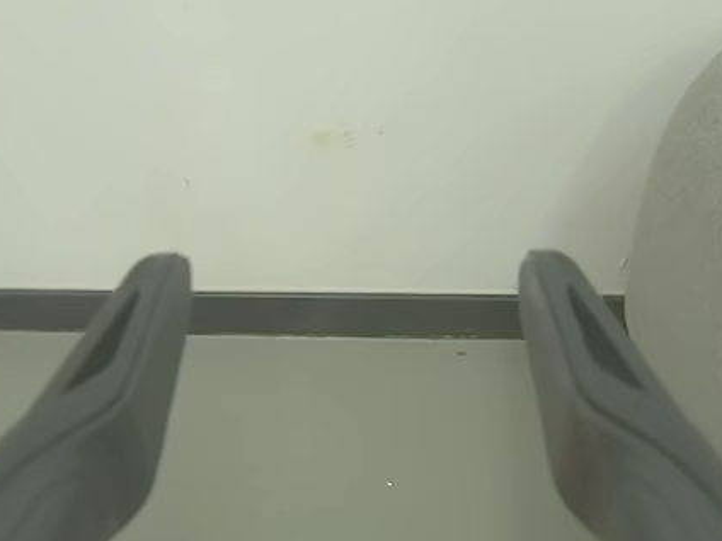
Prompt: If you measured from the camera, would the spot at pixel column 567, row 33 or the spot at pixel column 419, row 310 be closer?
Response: spot at pixel column 567, row 33

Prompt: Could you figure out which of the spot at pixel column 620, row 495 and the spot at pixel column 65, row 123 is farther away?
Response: spot at pixel column 65, row 123

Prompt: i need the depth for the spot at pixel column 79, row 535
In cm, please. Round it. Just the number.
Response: 8

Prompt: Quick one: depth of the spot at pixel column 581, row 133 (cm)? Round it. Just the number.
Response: 59

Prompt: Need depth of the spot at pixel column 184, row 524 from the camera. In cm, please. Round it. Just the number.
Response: 61

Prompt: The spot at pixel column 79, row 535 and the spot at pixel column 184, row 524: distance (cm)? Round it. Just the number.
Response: 57

